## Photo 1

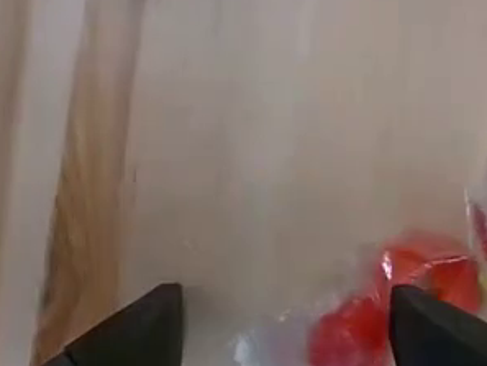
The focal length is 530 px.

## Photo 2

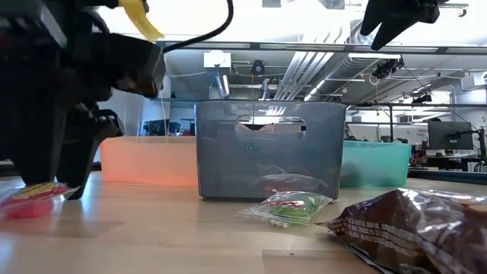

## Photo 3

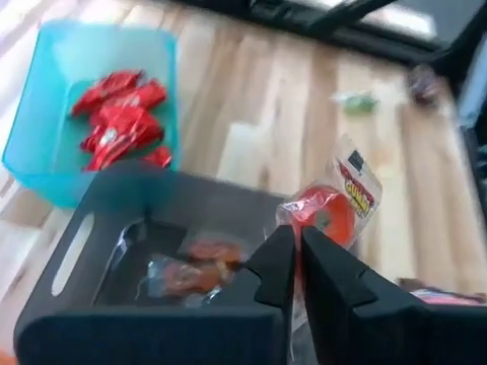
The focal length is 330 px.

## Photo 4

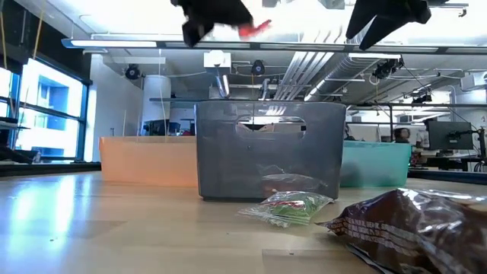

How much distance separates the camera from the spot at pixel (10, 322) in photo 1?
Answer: 0.10 m.
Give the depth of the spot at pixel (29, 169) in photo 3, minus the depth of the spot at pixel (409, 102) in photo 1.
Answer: 0.17 m.
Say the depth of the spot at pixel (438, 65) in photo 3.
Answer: 0.50 m.
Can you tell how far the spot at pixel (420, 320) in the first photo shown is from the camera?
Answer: 0.09 m.
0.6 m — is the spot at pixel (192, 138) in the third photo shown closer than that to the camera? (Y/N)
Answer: Y.
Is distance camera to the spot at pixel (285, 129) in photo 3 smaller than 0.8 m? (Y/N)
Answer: Y.
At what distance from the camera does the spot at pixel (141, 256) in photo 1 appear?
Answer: 0.11 m.
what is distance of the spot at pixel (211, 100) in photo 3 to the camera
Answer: 0.41 m.
